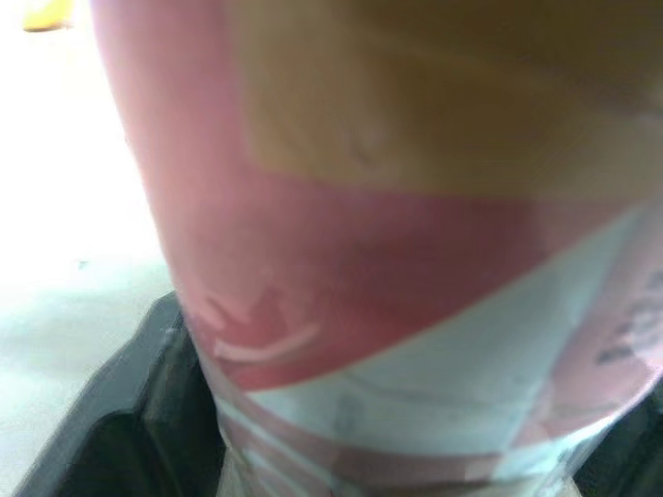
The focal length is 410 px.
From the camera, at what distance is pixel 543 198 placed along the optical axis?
0.163 feet

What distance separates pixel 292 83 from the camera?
0.049 m

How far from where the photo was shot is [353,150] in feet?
0.162

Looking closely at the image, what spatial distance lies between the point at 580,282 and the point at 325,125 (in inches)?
1.60

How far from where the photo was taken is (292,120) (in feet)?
0.164

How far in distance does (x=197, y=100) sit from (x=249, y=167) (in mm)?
11

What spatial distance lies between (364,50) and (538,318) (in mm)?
42

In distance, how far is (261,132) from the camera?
0.052 m

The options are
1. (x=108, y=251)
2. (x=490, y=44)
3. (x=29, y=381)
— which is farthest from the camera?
(x=108, y=251)

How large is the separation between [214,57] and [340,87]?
1.7 cm

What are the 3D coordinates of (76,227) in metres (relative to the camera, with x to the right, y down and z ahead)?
(-0.093, -0.008, 0.146)

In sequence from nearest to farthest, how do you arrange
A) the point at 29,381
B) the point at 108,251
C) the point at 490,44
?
the point at 490,44, the point at 29,381, the point at 108,251

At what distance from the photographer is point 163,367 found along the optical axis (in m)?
0.061

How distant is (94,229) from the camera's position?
0.473 ft

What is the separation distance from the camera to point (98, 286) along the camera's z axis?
4.80 inches

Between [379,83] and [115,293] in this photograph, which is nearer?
[379,83]

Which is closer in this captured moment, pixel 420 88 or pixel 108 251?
pixel 420 88

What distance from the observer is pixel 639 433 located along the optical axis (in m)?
0.062

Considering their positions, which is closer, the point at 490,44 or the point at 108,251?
the point at 490,44

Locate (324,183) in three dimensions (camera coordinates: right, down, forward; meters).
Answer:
(-0.001, -0.008, 0.051)

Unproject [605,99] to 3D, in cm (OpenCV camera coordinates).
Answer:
(3.2, -1.8, 4.7)
